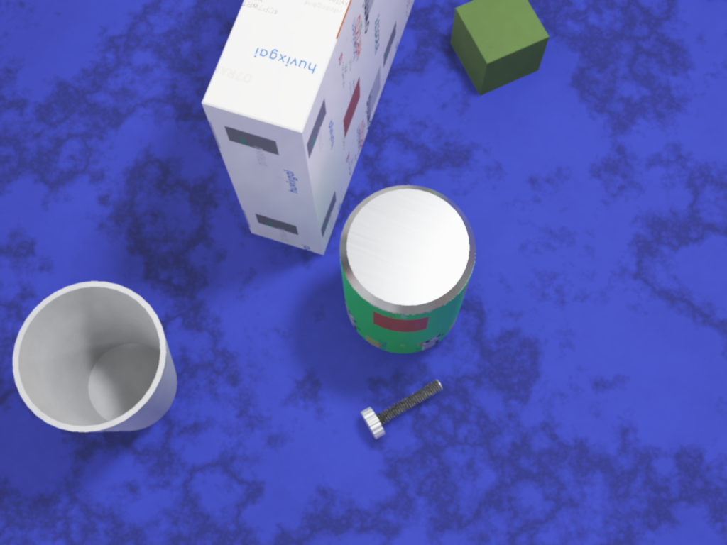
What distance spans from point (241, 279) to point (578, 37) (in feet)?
0.95

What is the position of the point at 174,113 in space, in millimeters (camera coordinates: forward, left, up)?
(668, 131, 109)

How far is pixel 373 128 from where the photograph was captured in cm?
66.2

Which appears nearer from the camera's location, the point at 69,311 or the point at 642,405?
the point at 69,311

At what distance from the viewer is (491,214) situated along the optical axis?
2.111 ft

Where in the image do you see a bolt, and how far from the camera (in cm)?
(397, 408), 59.5 cm

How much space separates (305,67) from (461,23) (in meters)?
0.21

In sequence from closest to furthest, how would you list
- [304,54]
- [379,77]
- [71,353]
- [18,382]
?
[304,54], [18,382], [71,353], [379,77]

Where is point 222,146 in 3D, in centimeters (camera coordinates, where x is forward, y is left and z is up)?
(50.6, 7.4, 6.6)

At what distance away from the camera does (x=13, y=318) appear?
627 mm

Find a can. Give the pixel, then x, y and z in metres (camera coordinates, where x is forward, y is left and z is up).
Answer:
[405,267], at (0.519, -0.023, 0.003)

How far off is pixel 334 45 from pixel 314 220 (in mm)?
133

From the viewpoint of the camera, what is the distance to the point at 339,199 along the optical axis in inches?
24.75

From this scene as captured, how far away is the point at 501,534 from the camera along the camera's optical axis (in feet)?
1.92

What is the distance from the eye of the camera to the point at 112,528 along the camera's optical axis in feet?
1.93

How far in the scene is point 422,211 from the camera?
0.53 m

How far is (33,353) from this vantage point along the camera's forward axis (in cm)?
54.1

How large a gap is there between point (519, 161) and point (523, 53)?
7.1 cm
